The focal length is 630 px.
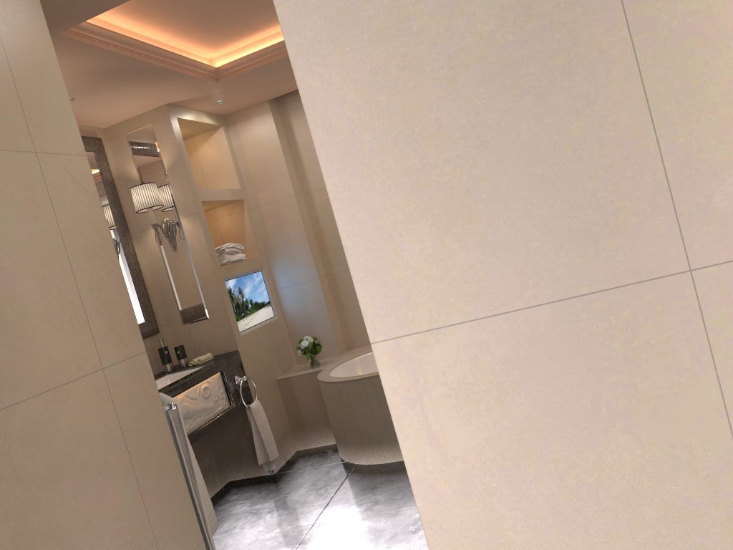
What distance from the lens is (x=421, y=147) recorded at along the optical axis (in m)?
0.87

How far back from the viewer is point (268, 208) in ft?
15.7

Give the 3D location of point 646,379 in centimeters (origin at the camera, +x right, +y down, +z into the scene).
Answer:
(36, 14, 83)

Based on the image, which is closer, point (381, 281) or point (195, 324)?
point (381, 281)

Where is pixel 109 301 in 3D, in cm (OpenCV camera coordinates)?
(-77, 8, 190)

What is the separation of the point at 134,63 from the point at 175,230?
1214 millimetres

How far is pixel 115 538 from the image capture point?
170cm

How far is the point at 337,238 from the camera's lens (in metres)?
4.80

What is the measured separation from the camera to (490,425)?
89 cm

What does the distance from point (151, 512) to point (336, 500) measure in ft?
5.74

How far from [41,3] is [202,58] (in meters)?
1.50

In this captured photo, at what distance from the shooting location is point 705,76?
76 cm

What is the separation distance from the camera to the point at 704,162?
0.77 metres

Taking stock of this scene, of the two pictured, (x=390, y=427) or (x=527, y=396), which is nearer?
(x=527, y=396)

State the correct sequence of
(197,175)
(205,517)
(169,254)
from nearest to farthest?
(205,517) < (169,254) < (197,175)

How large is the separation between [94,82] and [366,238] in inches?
117

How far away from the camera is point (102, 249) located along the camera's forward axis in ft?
6.31

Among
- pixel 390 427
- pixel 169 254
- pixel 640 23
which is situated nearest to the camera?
pixel 640 23

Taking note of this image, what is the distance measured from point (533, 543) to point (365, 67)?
2.32 ft

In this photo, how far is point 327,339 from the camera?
15.7ft

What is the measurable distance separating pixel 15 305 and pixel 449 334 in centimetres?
121

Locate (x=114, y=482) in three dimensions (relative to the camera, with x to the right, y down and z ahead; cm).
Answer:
(-69, 57, 174)

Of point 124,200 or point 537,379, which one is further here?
point 124,200
